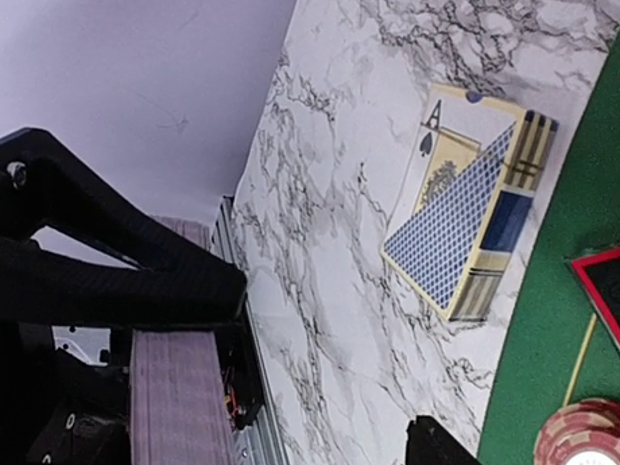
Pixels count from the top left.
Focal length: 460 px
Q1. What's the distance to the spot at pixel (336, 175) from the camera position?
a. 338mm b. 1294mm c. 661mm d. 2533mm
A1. a

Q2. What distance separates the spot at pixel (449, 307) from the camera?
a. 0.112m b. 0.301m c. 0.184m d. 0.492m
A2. c

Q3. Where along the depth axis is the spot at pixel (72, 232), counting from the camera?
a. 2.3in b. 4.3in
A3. b

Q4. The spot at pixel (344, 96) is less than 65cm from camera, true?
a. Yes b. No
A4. a

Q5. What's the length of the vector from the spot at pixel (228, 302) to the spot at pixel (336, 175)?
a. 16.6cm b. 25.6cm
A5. b

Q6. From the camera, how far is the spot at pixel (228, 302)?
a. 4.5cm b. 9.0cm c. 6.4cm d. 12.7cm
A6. b

